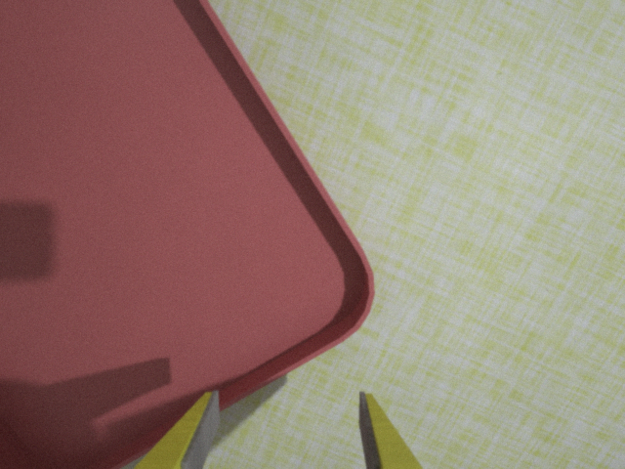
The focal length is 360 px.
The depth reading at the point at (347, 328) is 17.6cm.
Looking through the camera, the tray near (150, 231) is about 18.5cm away.
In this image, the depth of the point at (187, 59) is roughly 16.9cm.
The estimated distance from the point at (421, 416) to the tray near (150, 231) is 17.9cm.
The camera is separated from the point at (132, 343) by 19.7cm.
